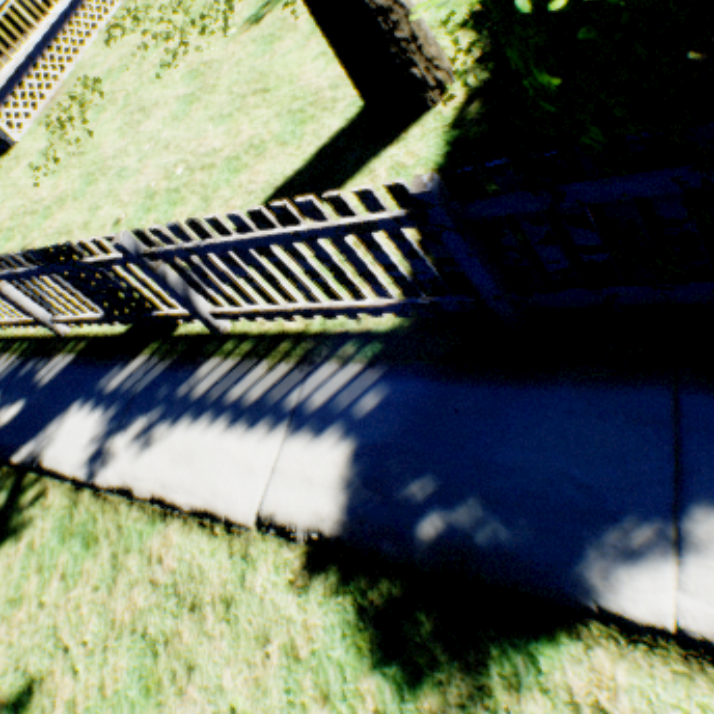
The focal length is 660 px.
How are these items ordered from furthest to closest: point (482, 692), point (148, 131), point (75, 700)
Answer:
point (148, 131), point (75, 700), point (482, 692)

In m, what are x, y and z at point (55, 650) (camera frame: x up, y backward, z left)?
(-1.93, -4.58, 2.04)

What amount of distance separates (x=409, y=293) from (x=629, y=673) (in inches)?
84.2

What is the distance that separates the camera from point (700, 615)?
305 cm

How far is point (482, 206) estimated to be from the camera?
10.8ft

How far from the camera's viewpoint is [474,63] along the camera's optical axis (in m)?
5.76

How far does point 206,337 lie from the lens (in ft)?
18.2

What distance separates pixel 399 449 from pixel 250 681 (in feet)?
4.74

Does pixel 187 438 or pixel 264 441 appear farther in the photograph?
pixel 187 438

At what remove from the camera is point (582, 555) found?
11.0 feet

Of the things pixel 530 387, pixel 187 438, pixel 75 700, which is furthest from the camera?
pixel 187 438

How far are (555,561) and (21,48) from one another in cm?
1391

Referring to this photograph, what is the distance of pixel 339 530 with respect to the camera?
3995 millimetres

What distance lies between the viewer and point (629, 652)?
122 inches

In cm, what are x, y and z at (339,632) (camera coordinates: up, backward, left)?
(-135, -370, 13)

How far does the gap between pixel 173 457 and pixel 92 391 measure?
1515 millimetres

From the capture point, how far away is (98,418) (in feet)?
18.7

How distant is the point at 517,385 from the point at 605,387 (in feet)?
1.43

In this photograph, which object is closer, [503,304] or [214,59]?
[503,304]

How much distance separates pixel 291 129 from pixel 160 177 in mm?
2065

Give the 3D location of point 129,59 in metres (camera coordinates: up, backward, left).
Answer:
(5.62, -11.35, 4.27)

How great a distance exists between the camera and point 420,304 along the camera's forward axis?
4.29 m

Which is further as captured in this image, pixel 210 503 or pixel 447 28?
pixel 447 28
